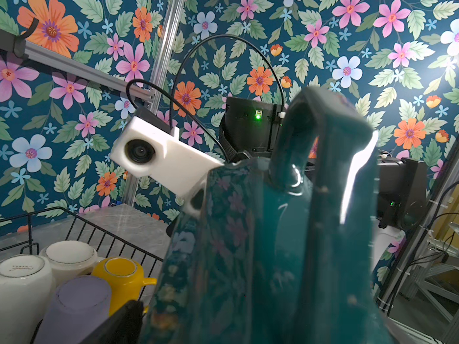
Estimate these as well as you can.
Suppose the yellow mug at <120, 277> and a cup placed at the exact middle of the image trade positions. Which way does the yellow mug at <120, 277> travel, right or left?

right

Sideways bump of the lilac tumbler at <72, 314> with the gripper: trailing edge is left or right, camera view?

right

